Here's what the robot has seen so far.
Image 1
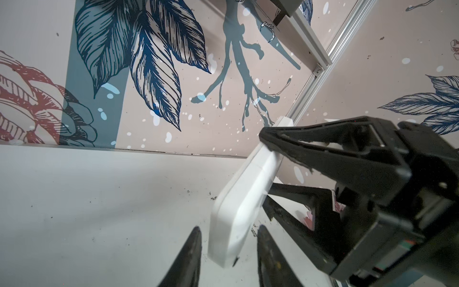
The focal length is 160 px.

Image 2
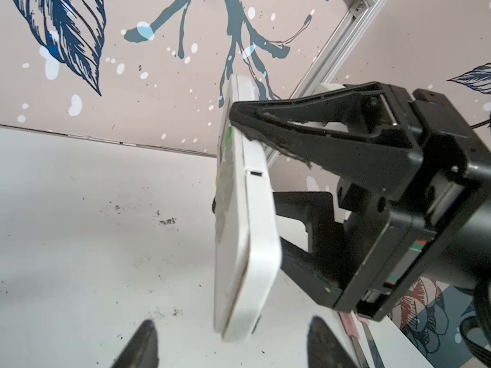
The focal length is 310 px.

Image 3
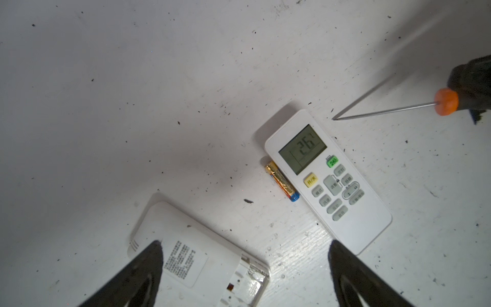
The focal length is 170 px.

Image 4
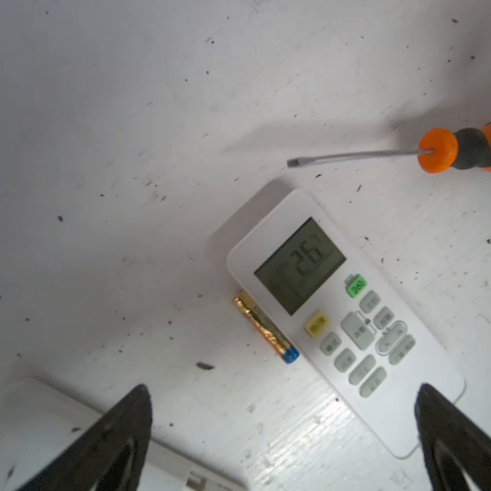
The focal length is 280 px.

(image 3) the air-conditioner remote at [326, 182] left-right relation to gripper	right
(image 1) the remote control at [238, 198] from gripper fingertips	2.4 centimetres
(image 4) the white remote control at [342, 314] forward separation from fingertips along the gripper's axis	4.4 centimetres
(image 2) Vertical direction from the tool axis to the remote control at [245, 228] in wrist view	up
